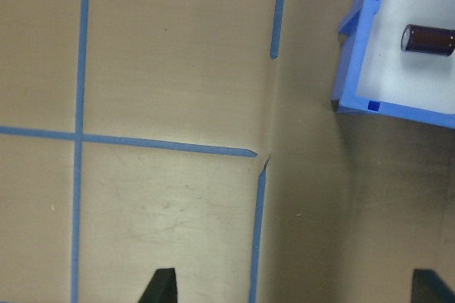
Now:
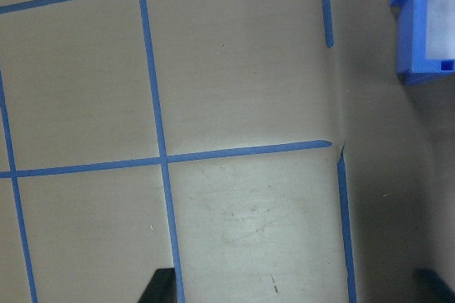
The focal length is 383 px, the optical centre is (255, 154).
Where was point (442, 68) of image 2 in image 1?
[369, 107]
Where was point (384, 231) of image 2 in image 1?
[292, 249]
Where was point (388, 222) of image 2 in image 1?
[297, 241]
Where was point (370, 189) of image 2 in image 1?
[285, 206]
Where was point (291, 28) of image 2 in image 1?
[239, 30]
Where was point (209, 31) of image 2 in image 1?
[153, 13]
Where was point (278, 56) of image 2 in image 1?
[220, 55]
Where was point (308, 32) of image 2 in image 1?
[255, 38]
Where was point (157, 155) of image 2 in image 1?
[72, 130]
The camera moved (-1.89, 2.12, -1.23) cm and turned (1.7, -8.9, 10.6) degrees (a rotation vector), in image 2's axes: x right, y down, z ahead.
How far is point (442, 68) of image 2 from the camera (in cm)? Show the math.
In image 1: (369, 107)
Lens distortion: small
With the camera's turn undone = (369, 107) rotated by (-1.7, 8.9, -10.6) degrees = (426, 89)
Shift in y = 89 - 68 = 21 px
Pixels from centre = 89 - 154 = -65 px
Depth = (focal length · move down - pixels from centre · move ahead) / shift = (383 · 2.12 - (-65) · (-1.23)) / 21 = (811.96 - 79.95) / 21 = 732.01 / 21 = 34.9 cm
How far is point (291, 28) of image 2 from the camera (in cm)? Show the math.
In image 1: (239, 30)
Lens distortion: small
With the camera's turn undone = (239, 30) rotated by (-1.7, 8.9, -10.6) degrees = (277, 42)
Shift in x = 277 - 291 = -14 px
Pixels from centre = 277 - 255 = 22 px
Depth = (focal length · move right - pixels from centre · move ahead) / shift = (383 · (-1.89) - 22 · (-1.23)) / (-14) = (-723.87 - (-27.06)) / (-14) = -696.81 / (-14) = 49.8 cm
